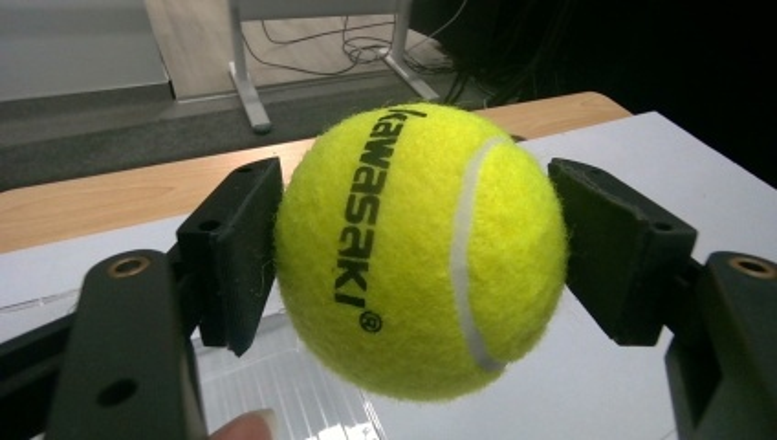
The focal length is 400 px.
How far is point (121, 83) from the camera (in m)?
1.496
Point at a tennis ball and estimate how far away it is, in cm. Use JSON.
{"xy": [422, 235], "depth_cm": 7.6}
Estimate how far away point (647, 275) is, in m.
0.079
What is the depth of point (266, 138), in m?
1.503
